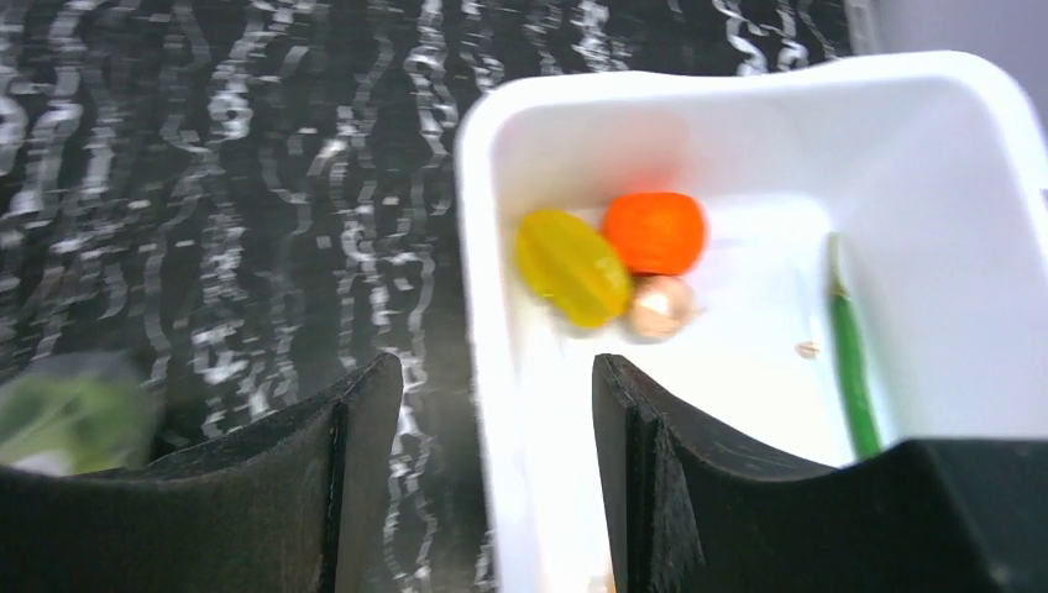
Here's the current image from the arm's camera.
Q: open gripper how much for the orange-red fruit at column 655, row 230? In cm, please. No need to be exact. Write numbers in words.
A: seven centimetres
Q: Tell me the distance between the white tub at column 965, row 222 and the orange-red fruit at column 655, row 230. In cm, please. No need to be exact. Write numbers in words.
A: eighteen centimetres
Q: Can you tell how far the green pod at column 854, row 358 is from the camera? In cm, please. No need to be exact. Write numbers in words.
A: thirty-nine centimetres
